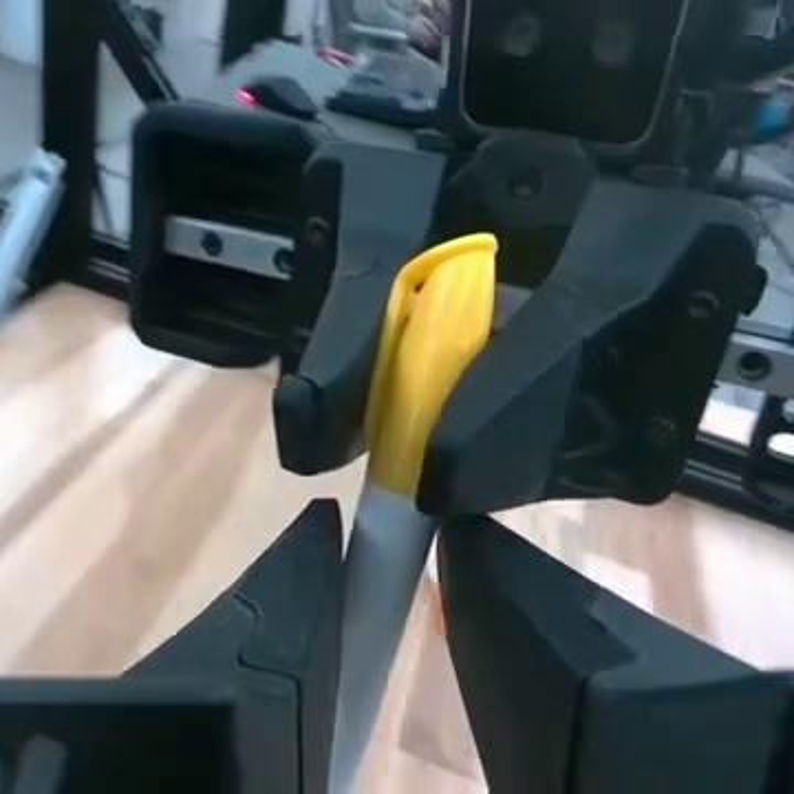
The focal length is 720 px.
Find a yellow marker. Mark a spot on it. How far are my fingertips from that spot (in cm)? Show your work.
Where the fingertips would meet: at (389, 523), depth ≈ 10.9 cm
Yellow marker: at (437, 327), depth ≈ 10.3 cm
Ahead = object depth - fingertip depth = 10.3 - 10.9 = -0.6 cm
Right of the fingertips ≈ 0.6 cm
Down from the fingertips ≈ -2.9 cm
Distance = sqrt(ahead^2 + right^2 + down^2) = sqrt((-0.6)^2 + 0.6^2 + (-2.9)^2) = 3.0 cm
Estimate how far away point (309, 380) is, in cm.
9.7
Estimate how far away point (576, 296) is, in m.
0.117
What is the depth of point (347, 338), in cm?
10.4
